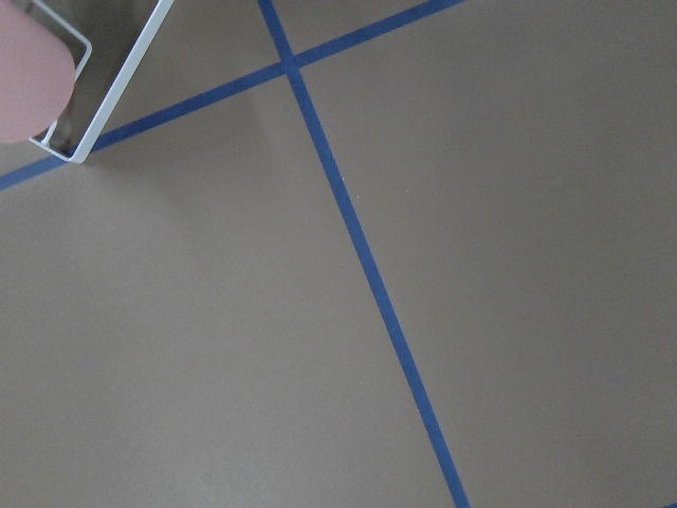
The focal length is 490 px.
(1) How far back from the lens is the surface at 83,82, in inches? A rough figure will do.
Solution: 14
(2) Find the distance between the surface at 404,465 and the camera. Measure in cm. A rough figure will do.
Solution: 36
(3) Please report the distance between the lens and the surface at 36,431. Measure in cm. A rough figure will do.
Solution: 37
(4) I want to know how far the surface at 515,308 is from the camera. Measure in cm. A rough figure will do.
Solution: 35
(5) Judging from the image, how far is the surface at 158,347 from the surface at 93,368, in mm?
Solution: 52
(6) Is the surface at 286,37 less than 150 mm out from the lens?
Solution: nope
